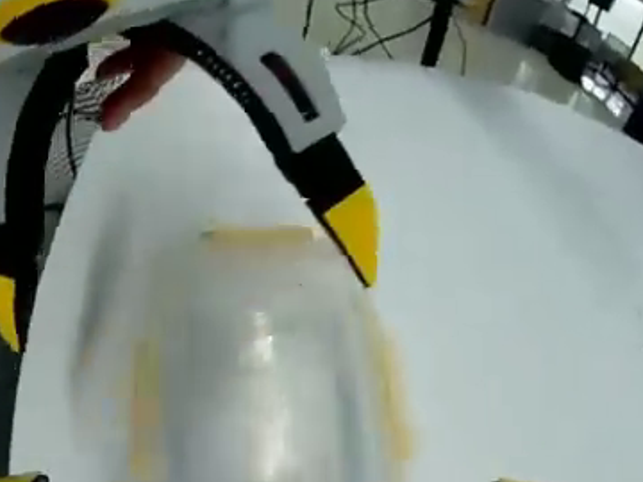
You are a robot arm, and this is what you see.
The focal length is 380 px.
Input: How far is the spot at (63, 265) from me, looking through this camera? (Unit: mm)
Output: 250 millimetres
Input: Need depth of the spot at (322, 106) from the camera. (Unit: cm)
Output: 11.8 centimetres
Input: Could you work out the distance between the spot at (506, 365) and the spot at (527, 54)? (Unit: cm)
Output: 487.3 centimetres
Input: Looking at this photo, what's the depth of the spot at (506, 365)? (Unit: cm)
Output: 25.1 centimetres
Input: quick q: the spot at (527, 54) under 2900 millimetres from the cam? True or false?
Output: false
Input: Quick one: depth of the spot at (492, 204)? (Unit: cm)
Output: 36.5 centimetres
